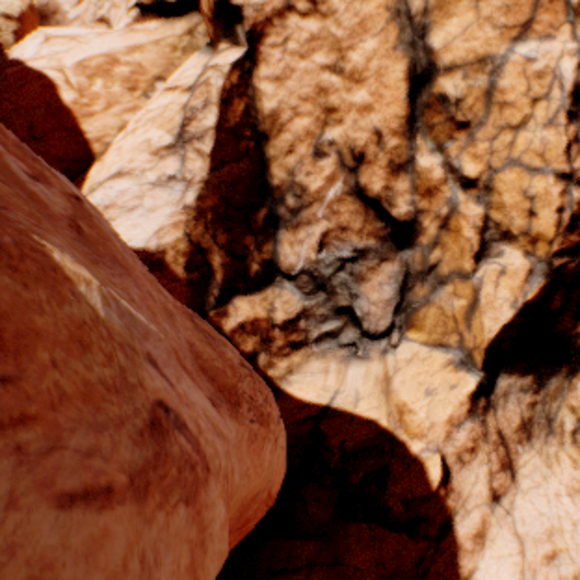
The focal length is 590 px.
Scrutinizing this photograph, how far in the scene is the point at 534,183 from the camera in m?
14.9

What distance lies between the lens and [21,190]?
4.64 meters

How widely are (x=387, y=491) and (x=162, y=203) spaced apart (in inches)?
394

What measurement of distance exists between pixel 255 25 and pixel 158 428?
1757 centimetres

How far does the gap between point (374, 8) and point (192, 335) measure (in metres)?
13.1

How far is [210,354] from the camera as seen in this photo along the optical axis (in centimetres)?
795

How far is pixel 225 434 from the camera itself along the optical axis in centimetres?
567

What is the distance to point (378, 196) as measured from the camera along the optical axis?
17.6 m

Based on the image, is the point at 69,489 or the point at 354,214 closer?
the point at 69,489

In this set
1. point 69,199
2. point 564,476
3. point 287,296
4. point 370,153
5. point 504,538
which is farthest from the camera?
point 287,296

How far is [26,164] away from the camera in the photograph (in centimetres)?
543

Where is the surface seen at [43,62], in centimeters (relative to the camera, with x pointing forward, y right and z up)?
(2179, -809, 770)

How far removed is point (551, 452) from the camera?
15.7 metres

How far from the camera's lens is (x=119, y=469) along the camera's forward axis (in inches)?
115

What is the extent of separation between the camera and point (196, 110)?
718 inches

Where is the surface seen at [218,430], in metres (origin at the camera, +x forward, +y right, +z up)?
(5.46, -0.59, -1.26)

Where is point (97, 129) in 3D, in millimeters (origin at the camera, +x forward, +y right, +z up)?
(20813, -6088, 5263)

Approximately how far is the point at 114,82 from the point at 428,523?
57.6 feet

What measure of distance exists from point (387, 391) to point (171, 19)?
54.4ft

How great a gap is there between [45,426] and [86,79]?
2112 cm

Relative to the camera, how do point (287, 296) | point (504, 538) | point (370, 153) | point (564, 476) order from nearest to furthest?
point (504, 538)
point (564, 476)
point (370, 153)
point (287, 296)

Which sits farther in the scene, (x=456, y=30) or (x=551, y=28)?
(x=456, y=30)

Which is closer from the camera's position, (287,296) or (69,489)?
(69,489)
